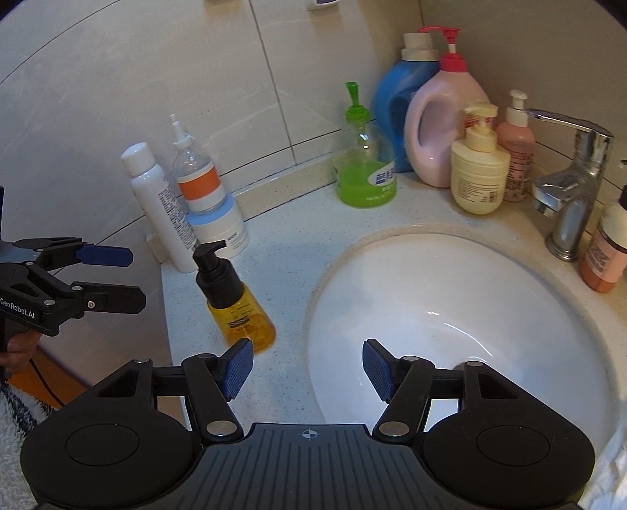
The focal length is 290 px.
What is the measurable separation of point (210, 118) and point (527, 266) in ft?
1.409

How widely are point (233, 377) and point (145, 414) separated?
4.9 cm

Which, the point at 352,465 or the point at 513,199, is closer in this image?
the point at 352,465

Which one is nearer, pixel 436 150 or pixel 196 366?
pixel 196 366

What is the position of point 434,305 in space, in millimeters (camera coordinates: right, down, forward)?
(177, 45, 394)

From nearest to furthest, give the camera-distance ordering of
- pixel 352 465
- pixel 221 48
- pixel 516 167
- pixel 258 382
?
pixel 352 465
pixel 258 382
pixel 221 48
pixel 516 167

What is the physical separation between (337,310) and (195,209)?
0.668ft

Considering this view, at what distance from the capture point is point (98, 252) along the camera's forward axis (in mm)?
226

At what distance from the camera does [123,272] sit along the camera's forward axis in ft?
1.264

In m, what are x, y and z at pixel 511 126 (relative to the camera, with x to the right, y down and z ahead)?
(0.255, -0.187, 0.272)

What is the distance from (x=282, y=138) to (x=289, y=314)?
25.2cm

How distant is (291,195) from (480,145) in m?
0.274

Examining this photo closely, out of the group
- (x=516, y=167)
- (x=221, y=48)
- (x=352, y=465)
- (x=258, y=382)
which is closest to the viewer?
(x=352, y=465)

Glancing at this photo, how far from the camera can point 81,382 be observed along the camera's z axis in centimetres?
45.1

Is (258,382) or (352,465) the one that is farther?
(258,382)

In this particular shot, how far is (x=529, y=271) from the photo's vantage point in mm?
274

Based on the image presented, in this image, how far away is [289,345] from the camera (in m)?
0.262

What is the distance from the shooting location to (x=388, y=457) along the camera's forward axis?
46 millimetres

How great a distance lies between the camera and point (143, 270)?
0.401m

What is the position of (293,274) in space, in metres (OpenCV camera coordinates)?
(-0.019, 0.001, 0.325)

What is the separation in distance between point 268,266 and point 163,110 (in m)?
0.240

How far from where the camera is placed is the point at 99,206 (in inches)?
12.44

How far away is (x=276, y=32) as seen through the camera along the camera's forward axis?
284mm
